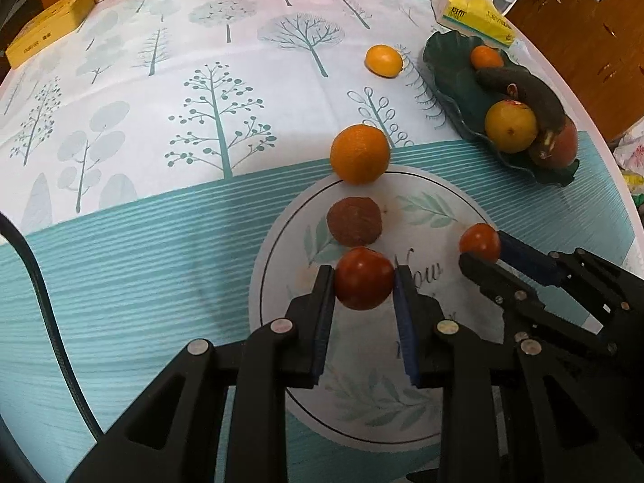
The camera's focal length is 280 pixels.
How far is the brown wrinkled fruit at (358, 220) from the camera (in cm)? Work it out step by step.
Actual size: about 3.1 cm
Opposite edges: (327, 225), (381, 218)
Size in the image = sqrt((381 - 327)^2 + (225 - 218)^2) = 54 px
Distance from the camera = focal length * actual size / size in the image = 280 * 3.1 / 54 = 16.1 cm
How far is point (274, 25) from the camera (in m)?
0.252
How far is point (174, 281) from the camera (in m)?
0.133
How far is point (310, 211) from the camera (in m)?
0.176
